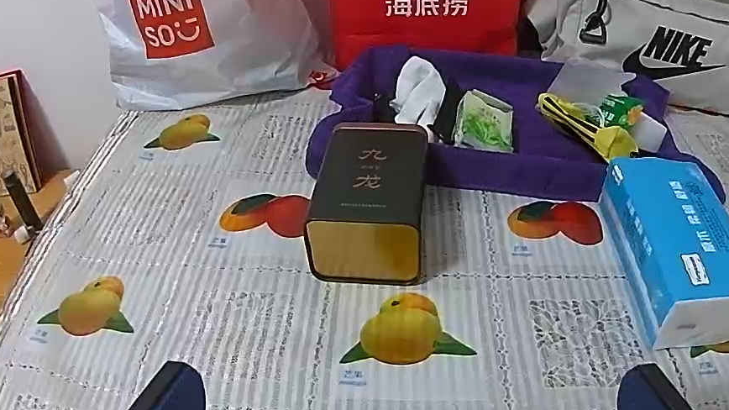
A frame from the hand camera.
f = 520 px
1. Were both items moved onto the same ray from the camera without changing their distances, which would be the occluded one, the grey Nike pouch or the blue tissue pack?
the grey Nike pouch
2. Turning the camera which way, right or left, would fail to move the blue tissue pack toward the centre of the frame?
left
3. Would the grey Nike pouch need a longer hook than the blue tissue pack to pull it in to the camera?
yes
